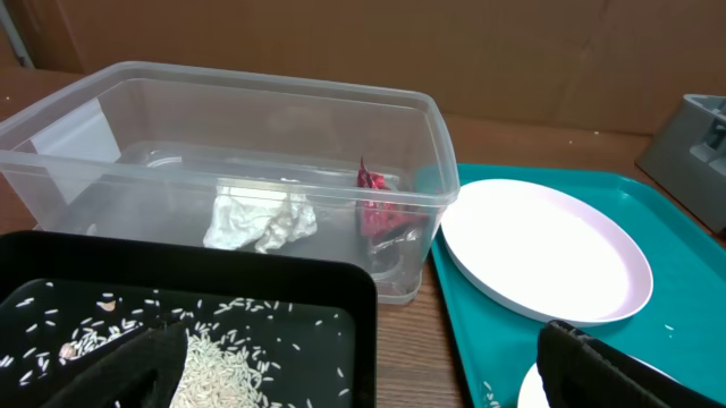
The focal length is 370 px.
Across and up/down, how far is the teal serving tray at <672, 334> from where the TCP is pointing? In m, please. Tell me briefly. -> 0.249m right and 0.152m down.
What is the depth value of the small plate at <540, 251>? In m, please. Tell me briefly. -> Somewhere near 0.353m.
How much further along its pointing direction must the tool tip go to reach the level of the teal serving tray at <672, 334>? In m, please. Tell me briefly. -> It's 0.149m.
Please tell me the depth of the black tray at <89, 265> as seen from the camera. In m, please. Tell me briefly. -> The camera is 0.267m from the black tray at <89, 265>.
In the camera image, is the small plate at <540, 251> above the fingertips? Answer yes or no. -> Yes.
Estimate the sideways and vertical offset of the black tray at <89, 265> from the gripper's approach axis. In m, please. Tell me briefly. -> Move the gripper 0.201m left and 0.085m down.
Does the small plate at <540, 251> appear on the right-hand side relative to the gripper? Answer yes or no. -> Yes.
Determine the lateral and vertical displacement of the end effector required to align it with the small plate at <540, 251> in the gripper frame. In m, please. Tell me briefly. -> It's 0.169m right and 0.123m down.
